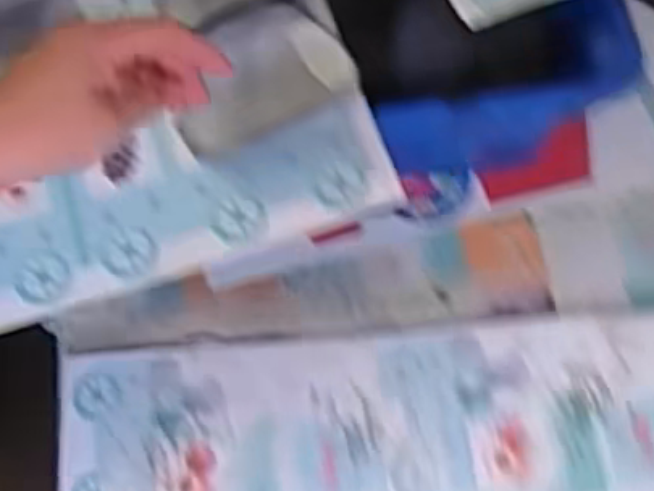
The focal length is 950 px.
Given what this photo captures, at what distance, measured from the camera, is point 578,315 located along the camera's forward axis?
0.859m

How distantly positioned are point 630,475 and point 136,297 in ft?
1.455

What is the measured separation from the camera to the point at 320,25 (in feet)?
2.468

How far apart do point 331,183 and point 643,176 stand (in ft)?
1.185

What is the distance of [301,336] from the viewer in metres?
0.847

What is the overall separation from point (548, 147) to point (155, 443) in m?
0.451

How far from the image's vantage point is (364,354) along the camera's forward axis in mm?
840

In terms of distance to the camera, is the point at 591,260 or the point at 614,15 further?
the point at 591,260

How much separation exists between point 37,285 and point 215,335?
20.4 centimetres

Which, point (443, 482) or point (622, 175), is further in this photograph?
point (622, 175)

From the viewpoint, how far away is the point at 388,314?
864 millimetres

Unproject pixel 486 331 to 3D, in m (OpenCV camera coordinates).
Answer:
(0.139, 0.075, 0.854)

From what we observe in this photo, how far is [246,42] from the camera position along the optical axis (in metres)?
0.705

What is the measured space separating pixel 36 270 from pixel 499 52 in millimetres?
428

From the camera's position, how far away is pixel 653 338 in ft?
2.794

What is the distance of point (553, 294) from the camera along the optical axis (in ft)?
2.854

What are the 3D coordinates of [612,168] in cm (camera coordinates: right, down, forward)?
(27.0, -7.4, 91.8)

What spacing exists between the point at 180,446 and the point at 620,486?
1.188 feet

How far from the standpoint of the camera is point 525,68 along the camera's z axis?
2.688 ft

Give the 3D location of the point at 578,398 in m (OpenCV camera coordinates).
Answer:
(0.212, 0.128, 0.833)
